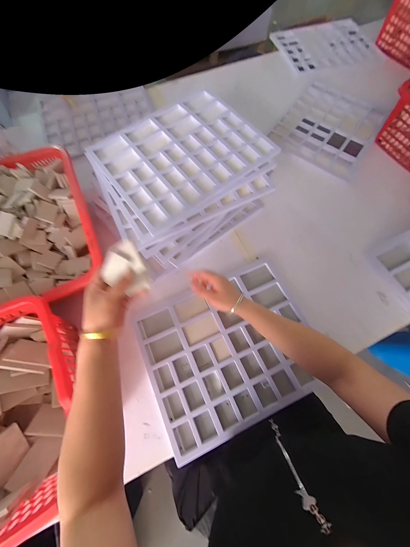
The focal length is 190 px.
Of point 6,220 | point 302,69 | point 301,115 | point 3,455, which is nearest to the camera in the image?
point 3,455

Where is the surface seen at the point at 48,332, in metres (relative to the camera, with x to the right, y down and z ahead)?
(-0.296, 0.112, 0.361)

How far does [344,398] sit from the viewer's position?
0.31 m

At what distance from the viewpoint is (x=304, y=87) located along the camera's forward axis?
31.49 inches

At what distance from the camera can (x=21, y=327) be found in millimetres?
412

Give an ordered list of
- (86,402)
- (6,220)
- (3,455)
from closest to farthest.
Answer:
(86,402) → (3,455) → (6,220)

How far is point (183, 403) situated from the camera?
1.480 feet

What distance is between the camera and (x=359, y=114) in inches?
29.38

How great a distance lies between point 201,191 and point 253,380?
0.48 metres

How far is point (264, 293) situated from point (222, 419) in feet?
1.08

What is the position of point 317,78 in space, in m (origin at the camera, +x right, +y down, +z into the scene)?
(0.467, -0.812, 0.795)

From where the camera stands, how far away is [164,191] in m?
0.48

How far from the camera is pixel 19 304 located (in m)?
0.37

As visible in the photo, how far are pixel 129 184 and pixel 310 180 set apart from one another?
0.56 metres

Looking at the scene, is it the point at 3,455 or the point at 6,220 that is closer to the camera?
the point at 3,455

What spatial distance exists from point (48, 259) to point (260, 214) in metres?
0.63

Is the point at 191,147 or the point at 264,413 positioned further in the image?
the point at 191,147

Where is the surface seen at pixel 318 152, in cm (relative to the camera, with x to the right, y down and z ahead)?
(40.5, -42.9, 67.9)

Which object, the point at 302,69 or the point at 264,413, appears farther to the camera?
the point at 302,69

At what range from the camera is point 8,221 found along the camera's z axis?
45.2 centimetres

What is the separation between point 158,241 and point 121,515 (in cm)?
45.9

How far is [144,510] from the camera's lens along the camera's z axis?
2.924ft

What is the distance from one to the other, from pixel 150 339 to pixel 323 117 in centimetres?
101.3
